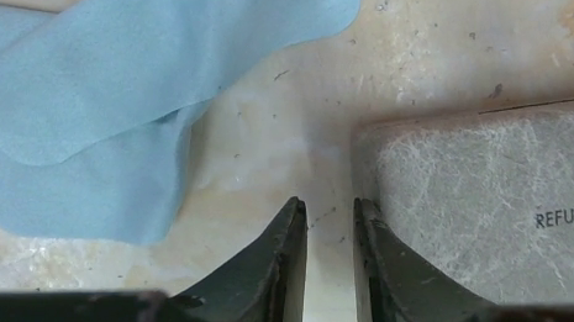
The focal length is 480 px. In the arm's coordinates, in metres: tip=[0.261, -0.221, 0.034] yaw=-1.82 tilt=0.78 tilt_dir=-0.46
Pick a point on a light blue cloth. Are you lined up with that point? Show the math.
Light blue cloth: at (87, 96)
Where the gripper would land if lowered vertically: (318, 196)
Error right in the picture ≈ -0.072 m
Error up in the picture ≈ 0.036 m
Picture right, in the arm's axes = (cos(yaw), sin(yaw)) = (cos(-1.82), sin(-1.82)) = (-0.247, -0.969)
Picture up, in the arm's axes = (-sin(yaw), cos(yaw)) = (0.969, -0.247)
Move = error right · picture right + error up · picture up = -0.072 · (-0.247, -0.969) + 0.036 · (0.969, -0.247) = (0.053, 0.061) m
Target = tip + move = (0.261, -0.221) + (0.053, 0.061) = (0.314, -0.160) m
Length of the move = √(0.053² + 0.061²) = 0.081 m
Lined up (within 0.02 m)? 0.081 ≥ 0.02, so no
